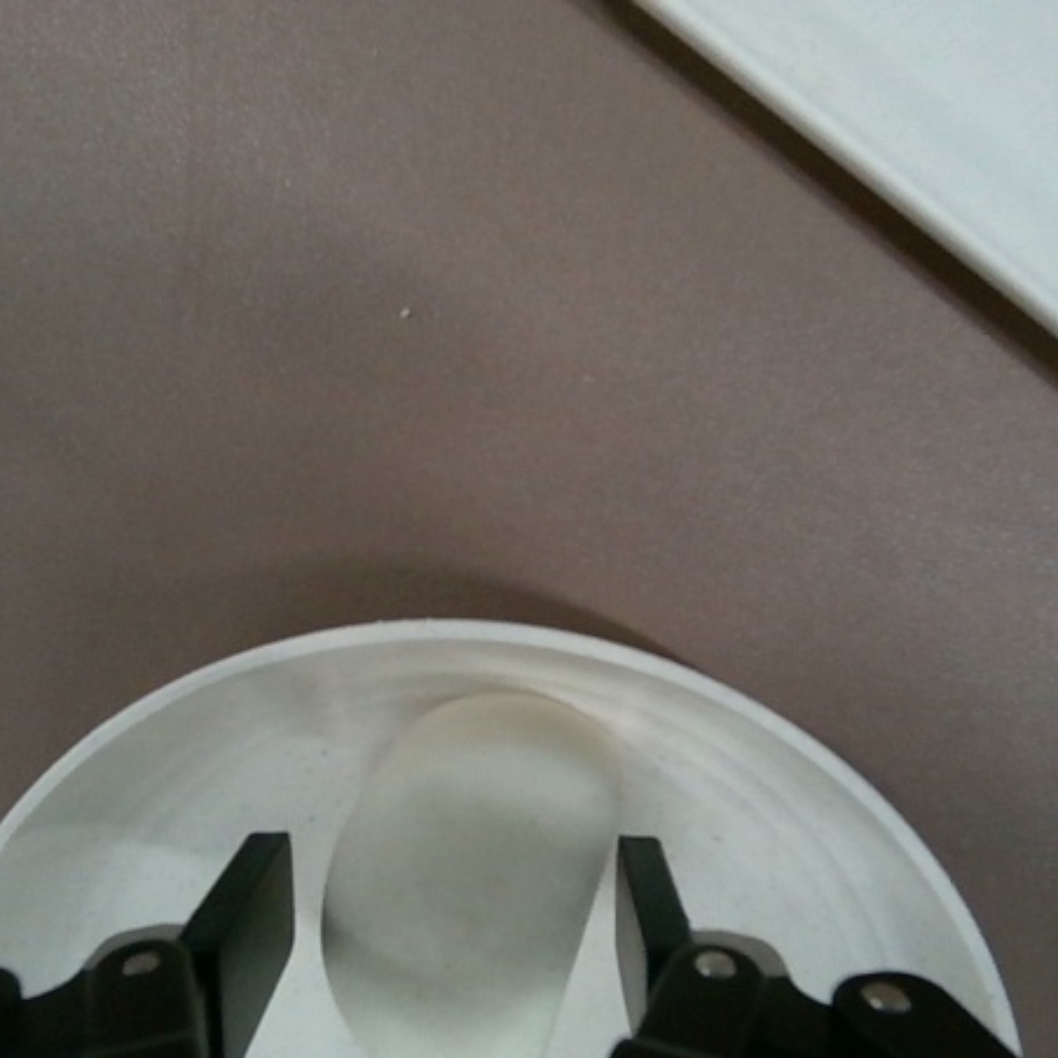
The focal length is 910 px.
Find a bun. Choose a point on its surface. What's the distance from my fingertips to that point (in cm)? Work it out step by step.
Where the fingertips would meet: at (451, 914), depth ≈ 16.4 cm
Bun: at (466, 900), depth ≈ 13.6 cm
Ahead = object depth - fingertip depth = 13.6 - 16.4 = -2.8 cm
Right of the fingertips ≈ 0.4 cm
Down from the fingertips ≈ -1.3 cm
Straight-line distance = √(ahead² + right² + down²) = √((-2.8)² + 0.4² + (-1.3)²) = 3.1 cm
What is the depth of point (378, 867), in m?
0.139
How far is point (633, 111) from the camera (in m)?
0.148
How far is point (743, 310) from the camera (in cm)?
15.3
